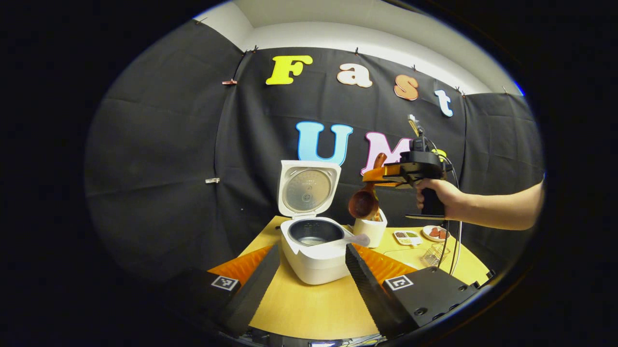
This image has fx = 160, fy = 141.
Q1. need distance the chopstick holder @ (371, 230) to the spot at pixel (272, 168)
A1. 658 mm

Q2. Let me know the depth of the rice cooker @ (316, 250).
A2. 376 mm

Q3. How far does the rice cooker @ (316, 250) sit from the spot at pixel (200, 136)?
A3. 864 mm

Q4. depth from camera for the chopstick holder @ (371, 230)
A4. 600 mm

Q5. Is the spot at pixel (285, 273) set back farther from the camera than the spot at pixel (272, 168)?
A5. No

Q6. What's the spatial distance between the spot at pixel (317, 207) and the spot at pixel (285, 273)?
A6. 341 mm

Q7. what is distance of the spot at pixel (263, 74) to the camera
A7. 801 mm

